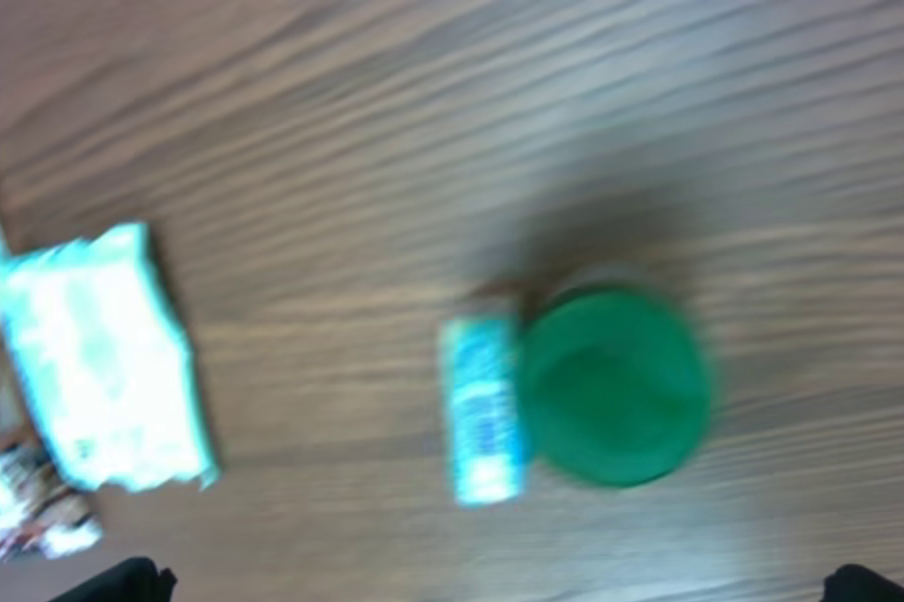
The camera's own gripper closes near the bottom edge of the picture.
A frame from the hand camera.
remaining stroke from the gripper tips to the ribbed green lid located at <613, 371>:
11.2 cm
